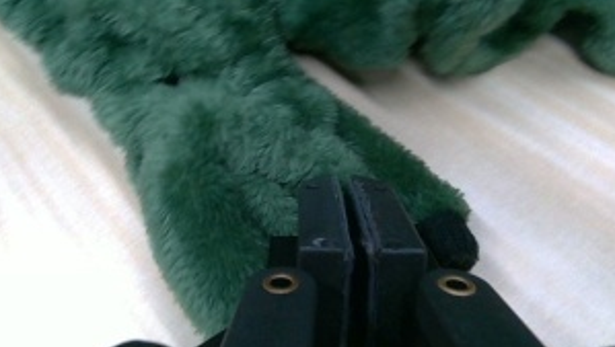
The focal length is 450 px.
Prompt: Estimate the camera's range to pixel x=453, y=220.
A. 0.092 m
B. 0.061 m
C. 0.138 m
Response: A

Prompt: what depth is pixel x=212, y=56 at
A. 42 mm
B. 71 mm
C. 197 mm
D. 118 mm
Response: D

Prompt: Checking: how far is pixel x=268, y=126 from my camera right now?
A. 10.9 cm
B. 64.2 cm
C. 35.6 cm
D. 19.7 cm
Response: A

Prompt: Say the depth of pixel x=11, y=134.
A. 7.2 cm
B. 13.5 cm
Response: B

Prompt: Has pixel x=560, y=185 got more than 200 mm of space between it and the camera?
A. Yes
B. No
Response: B

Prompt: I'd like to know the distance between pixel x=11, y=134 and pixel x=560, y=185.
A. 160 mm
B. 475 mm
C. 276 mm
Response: A

